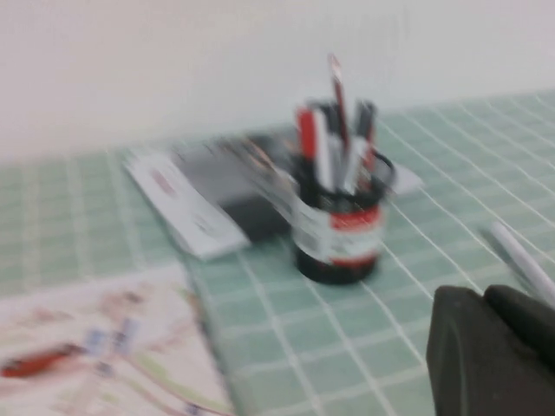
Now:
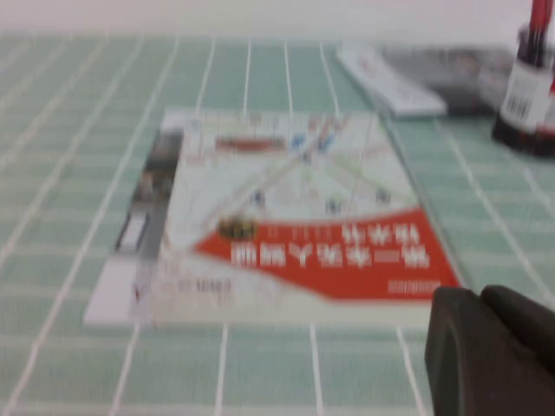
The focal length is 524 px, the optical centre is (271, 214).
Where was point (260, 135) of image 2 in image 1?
[48, 343]
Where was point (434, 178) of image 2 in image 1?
[246, 343]
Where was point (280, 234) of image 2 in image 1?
out of view
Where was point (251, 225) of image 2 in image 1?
out of view
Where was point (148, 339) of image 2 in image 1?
out of view
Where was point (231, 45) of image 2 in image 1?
[10, 185]
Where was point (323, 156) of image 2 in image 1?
[124, 359]
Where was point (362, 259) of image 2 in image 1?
out of view
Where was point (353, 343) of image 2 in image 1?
out of view
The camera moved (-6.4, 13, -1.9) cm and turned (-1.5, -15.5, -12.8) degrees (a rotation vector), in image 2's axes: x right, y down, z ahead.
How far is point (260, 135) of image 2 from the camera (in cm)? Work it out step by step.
Match in image 1: (48, 343)
Lens distortion: small
Without the rotation = (48, 343) rotated by (1.5, 15.5, 12.8) degrees = (182, 286)
Shift in y = 286 − 135 = 151 px
Pixels from centre = 286 − 214 = 72 px
Depth = (focal length × move down − pixels from centre × move ahead) ÷ shift = (524 × 13 − 72 × (-1.9)) ÷ 151 = (6812 − (-136.8)) ÷ 151 = 6948.8 ÷ 151 = 46.0 cm
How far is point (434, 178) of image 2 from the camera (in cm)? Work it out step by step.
Match in image 1: (246, 343)
Lens distortion: small
Without the rotation = (246, 343) rotated by (1.5, 15.5, 12.8) degrees = (361, 338)
Shift in y = 338 − 178 = 160 px
Pixels from centre = 338 − 214 = 124 px
Depth = (focal length × move down − pixels from centre × move ahead) ÷ shift = (524 × 13 − 124 × (-1.9)) ÷ 160 = (6812 − (-235.6)) ÷ 160 = 7047.6 ÷ 160 = 44.0 cm
